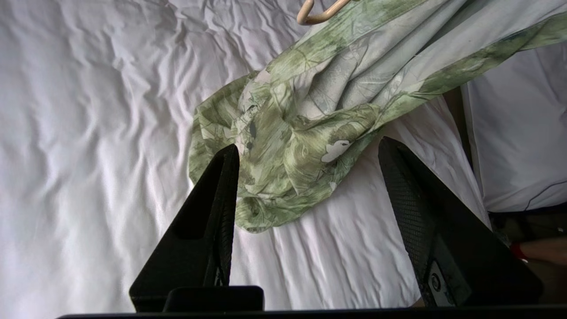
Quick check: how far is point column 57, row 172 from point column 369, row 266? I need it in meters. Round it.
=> 0.57 meters
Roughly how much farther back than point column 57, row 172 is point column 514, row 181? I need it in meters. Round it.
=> 0.71 meters
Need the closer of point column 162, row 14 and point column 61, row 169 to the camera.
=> point column 61, row 169
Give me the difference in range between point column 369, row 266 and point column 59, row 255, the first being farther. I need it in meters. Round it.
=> 0.18 meters
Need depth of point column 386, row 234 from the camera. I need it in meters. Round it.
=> 0.61 meters
